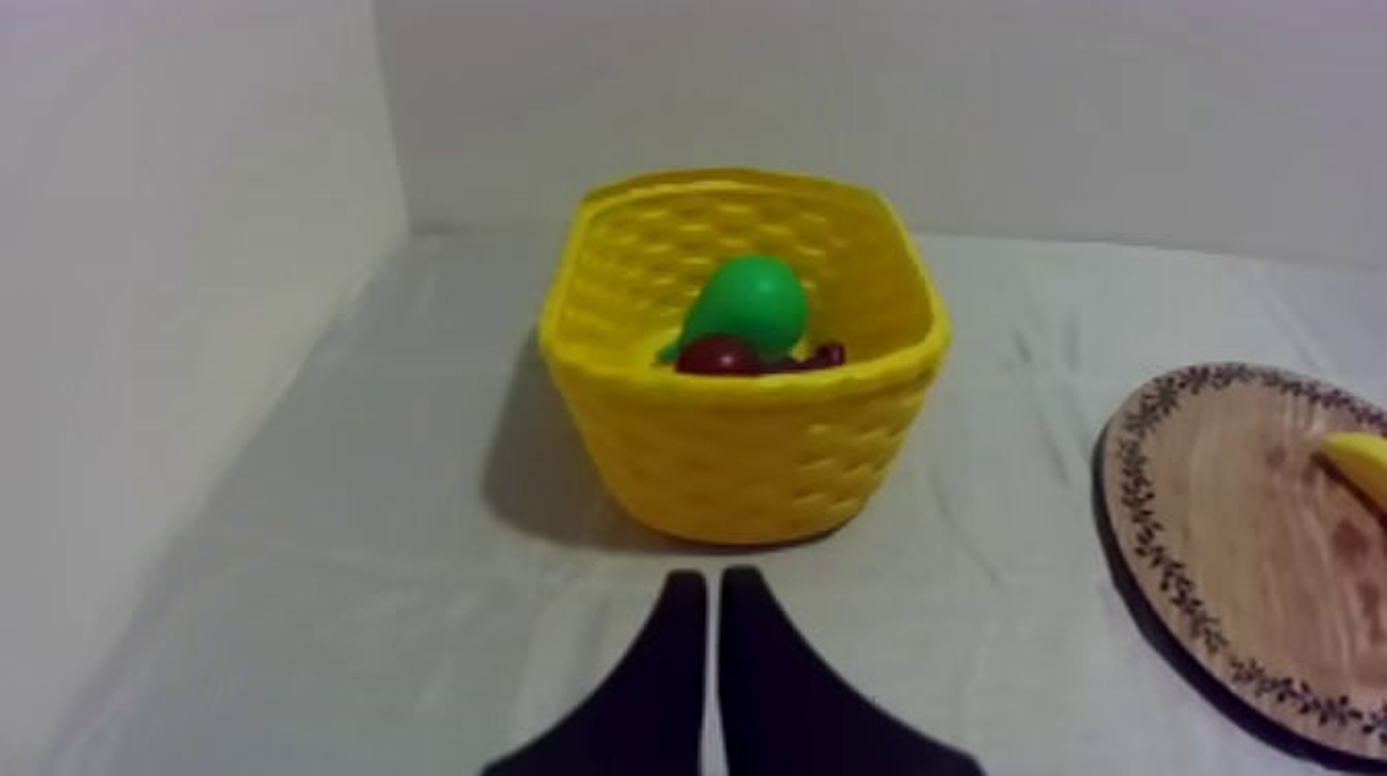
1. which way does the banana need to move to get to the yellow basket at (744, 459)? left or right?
left
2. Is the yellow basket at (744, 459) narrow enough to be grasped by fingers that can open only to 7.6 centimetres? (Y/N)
N
